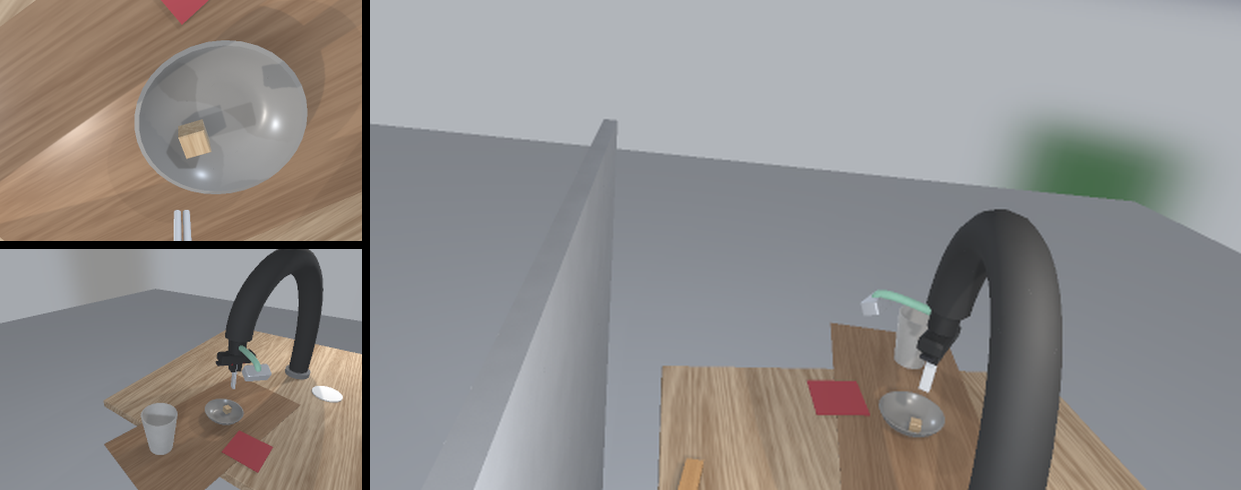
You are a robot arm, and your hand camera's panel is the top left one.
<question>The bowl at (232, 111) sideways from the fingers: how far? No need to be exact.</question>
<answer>Maybe 4 cm to the right.</answer>
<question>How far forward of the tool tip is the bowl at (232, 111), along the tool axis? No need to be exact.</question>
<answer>Still 9 cm.</answer>
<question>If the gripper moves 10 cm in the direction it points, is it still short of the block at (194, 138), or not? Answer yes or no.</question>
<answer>no</answer>
